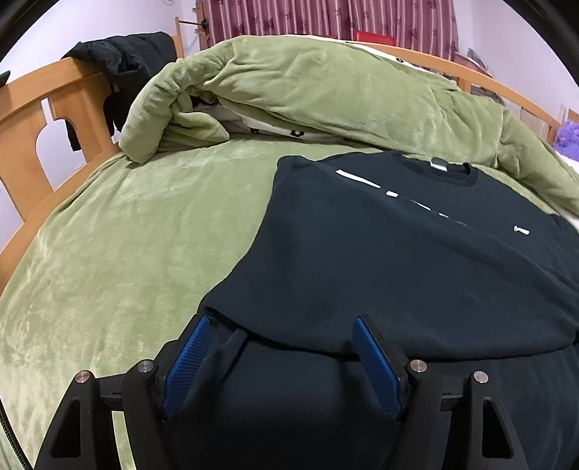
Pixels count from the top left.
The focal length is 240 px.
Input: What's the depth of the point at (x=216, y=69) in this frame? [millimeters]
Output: approximately 383 millimeters
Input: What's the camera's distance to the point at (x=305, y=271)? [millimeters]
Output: approximately 176 millimeters
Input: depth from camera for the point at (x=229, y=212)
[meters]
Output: approximately 0.28 meters
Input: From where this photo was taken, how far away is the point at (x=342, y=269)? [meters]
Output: approximately 0.18 meters
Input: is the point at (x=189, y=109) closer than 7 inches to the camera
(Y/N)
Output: N
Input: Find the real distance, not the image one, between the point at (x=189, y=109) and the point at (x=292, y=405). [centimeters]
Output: approximately 55 centimeters
